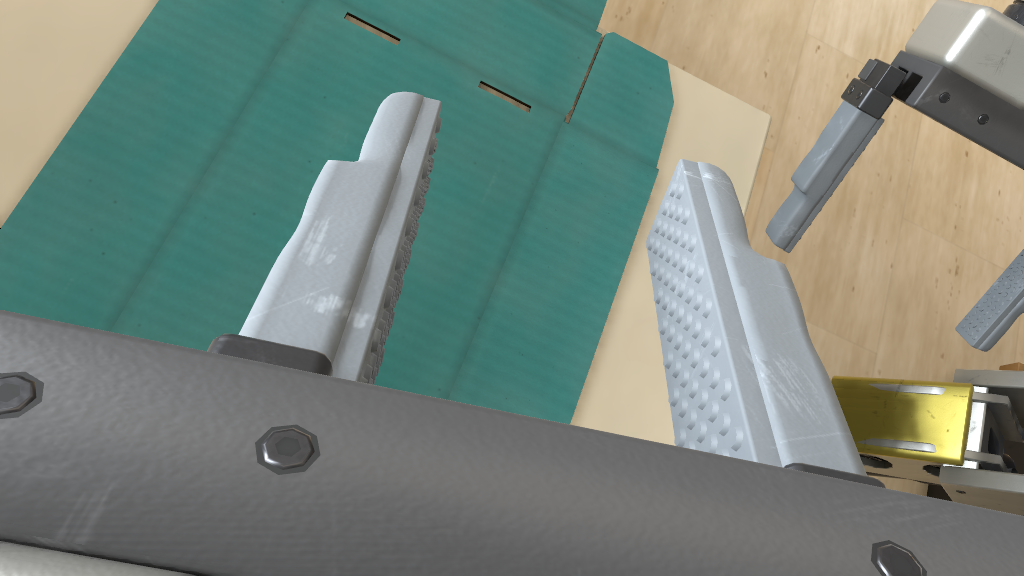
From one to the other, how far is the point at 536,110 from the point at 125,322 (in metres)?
0.239

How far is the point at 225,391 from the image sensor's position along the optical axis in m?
0.063

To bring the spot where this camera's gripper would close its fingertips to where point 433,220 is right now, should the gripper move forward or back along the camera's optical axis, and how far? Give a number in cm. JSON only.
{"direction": "forward", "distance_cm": 25.7}

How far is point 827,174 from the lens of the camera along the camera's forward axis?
36.9 centimetres

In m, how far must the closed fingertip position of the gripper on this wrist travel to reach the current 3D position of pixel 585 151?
0.301

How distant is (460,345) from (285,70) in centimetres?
17.0

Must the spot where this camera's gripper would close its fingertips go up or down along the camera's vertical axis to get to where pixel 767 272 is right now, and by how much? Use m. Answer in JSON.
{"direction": "down", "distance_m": 0.020}

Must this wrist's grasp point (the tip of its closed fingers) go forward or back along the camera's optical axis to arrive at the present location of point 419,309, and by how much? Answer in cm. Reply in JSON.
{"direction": "forward", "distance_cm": 24.2}

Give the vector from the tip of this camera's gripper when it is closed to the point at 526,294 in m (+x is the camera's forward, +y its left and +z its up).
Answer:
(0.261, 0.000, -0.025)

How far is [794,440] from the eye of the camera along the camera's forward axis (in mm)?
92

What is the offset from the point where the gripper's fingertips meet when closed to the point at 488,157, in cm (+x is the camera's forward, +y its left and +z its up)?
(27.6, 2.0, 4.9)

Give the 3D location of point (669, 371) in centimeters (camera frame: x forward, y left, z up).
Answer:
(12.6, -2.5, -1.3)

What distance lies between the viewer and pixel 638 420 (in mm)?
413

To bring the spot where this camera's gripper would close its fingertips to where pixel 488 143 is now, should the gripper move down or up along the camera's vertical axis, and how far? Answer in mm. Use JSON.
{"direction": "up", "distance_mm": 57}

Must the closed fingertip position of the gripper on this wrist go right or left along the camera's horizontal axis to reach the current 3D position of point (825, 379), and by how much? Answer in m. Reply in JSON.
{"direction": "right", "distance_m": 0.034}

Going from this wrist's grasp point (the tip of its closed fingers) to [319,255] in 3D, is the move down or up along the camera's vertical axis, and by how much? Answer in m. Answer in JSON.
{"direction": "down", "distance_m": 0.018}

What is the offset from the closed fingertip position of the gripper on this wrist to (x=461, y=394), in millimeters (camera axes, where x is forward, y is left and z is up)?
(237, 32, -75)

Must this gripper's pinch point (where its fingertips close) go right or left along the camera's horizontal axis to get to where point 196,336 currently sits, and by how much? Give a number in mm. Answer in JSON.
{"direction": "left", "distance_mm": 153}

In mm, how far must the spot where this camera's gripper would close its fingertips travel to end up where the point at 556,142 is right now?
297

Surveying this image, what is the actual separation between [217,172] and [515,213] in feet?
0.500
